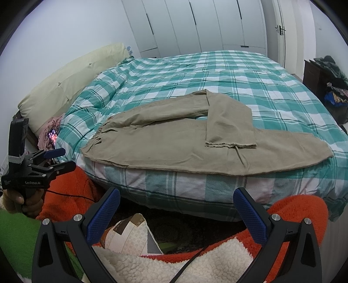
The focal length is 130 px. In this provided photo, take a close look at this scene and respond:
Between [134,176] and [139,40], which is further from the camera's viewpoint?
[139,40]

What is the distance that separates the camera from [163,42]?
165.6 centimetres

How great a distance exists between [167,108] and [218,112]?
0.21 m

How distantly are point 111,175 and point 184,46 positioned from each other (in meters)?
2.17

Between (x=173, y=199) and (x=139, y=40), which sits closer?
(x=173, y=199)

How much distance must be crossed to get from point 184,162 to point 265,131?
28.6 centimetres

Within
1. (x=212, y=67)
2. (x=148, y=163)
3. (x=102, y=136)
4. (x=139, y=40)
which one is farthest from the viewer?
(x=139, y=40)

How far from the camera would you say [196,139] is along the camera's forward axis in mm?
397

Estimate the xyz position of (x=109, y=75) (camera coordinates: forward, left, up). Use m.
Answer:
(0.947, 0.585, 0.646)

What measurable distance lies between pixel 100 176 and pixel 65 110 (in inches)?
34.83

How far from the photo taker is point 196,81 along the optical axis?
29.57 inches

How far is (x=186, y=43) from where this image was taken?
1.63 metres

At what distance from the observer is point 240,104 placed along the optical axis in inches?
18.81

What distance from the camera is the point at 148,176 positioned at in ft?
1.20

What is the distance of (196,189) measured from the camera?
0.33 metres

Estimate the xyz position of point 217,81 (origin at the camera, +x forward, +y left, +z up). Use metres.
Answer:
(0.706, -0.247, 0.406)

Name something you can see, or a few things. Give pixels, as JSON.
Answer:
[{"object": "patchwork cushion", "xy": [130, 237]}]

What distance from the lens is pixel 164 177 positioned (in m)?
0.36
